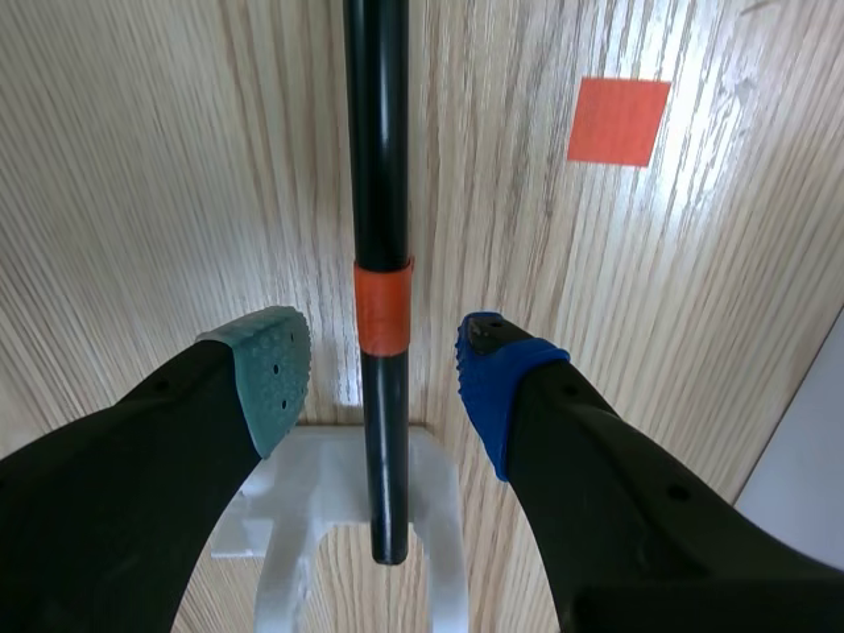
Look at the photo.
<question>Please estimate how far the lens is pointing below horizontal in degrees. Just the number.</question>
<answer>54</answer>
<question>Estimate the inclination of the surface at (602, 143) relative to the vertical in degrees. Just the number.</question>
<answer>89</answer>
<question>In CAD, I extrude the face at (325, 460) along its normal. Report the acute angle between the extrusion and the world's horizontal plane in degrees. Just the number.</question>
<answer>32</answer>
